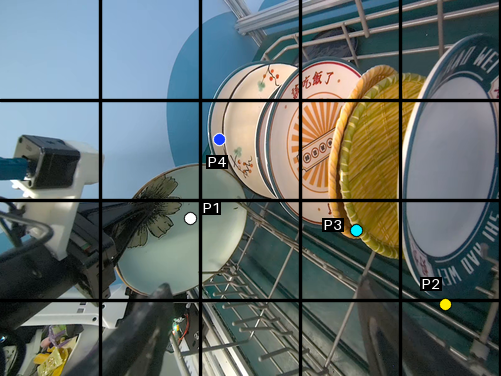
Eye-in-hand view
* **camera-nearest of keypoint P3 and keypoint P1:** keypoint P3
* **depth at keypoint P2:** 239 mm
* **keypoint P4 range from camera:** 312 mm
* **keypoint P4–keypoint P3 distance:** 212 mm
